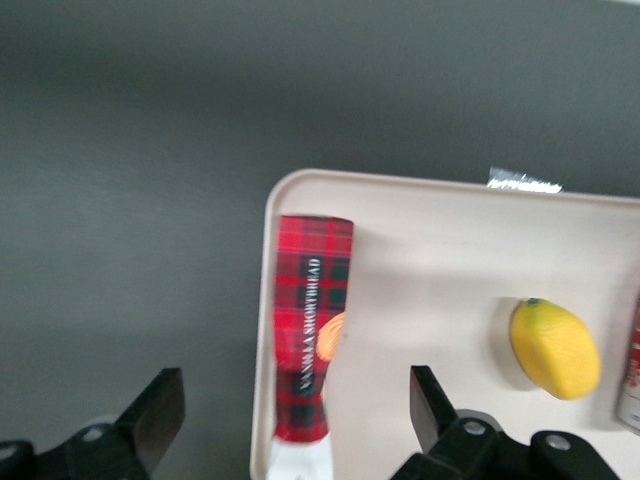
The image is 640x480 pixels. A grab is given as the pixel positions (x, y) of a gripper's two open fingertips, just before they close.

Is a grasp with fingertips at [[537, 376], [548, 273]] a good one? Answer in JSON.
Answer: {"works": false, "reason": "finger_hits_object"}

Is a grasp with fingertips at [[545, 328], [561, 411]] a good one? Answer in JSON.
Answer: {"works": false, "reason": "finger_hits_object"}

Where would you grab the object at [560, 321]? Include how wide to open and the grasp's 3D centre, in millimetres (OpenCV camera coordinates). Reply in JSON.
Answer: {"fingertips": [[504, 366], [592, 332]], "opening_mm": 82, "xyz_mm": [186, 86, 317]}

